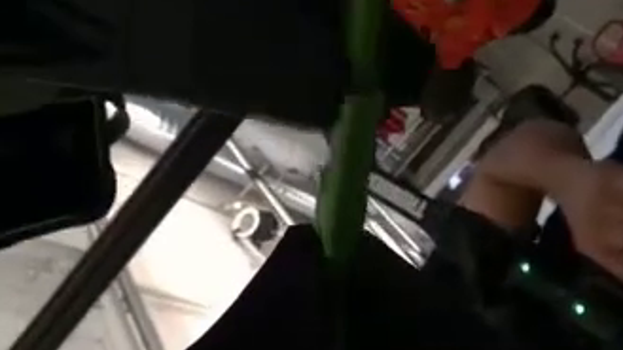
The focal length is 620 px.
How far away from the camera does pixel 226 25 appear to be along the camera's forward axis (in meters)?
0.096

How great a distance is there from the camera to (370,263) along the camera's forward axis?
8.8 centimetres

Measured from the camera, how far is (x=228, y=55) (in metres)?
0.097

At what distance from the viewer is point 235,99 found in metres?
0.100

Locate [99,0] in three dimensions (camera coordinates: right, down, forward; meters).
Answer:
(-0.035, -0.029, 0.099)

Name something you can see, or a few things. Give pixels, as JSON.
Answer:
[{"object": "stem", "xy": [347, 180]}]

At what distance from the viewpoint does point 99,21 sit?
100 mm

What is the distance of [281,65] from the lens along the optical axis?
9.7 centimetres

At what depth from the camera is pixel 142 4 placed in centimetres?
9.7

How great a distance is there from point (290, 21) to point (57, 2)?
0.041 metres

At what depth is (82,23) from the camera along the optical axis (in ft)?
0.330

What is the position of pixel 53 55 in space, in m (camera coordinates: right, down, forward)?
(-0.045, -0.021, 0.103)
